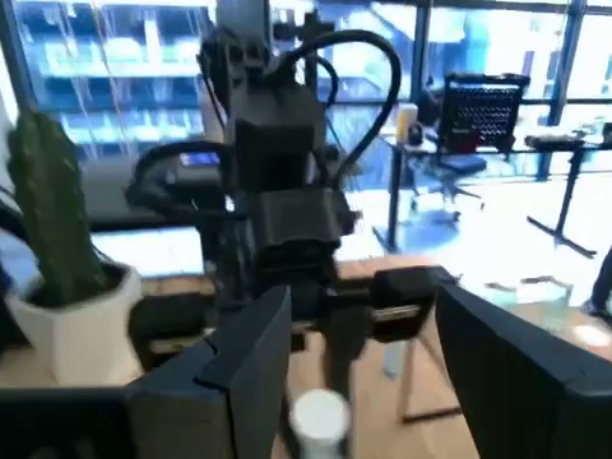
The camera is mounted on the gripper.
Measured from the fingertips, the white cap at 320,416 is ten centimetres away.
